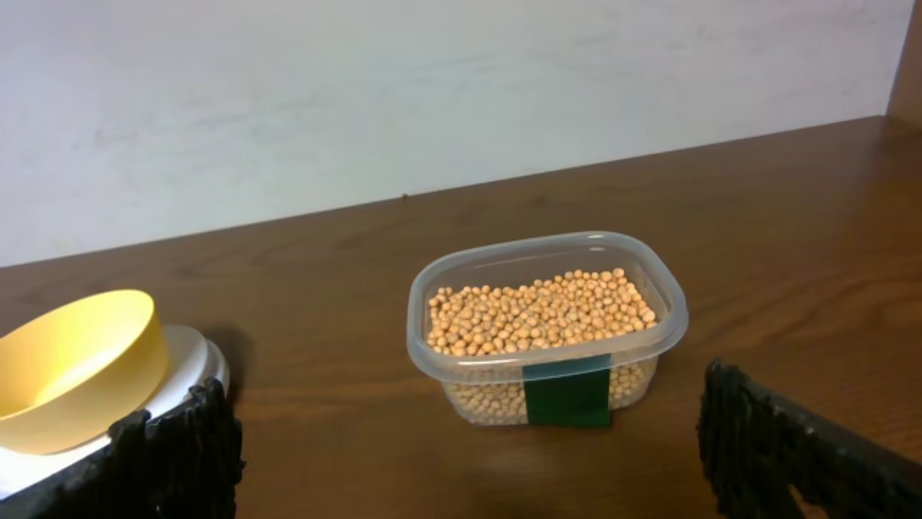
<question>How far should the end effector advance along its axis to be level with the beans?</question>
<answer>18.7 centimeters.</answer>
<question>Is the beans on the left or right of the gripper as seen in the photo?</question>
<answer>Right.</answer>
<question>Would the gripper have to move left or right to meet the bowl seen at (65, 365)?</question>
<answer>Left.</answer>
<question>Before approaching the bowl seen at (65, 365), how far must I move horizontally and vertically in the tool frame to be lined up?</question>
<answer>28.3 centimeters left; 13.9 centimeters down.</answer>
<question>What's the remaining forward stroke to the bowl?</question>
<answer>19.7 centimeters.</answer>
